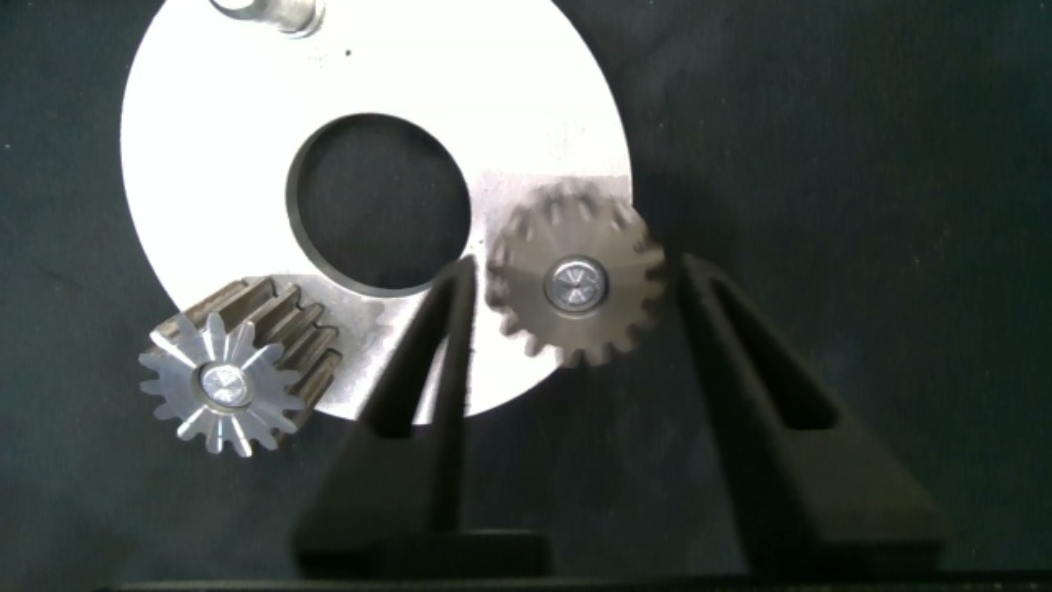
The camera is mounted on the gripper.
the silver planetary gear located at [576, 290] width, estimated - 4.0 cm
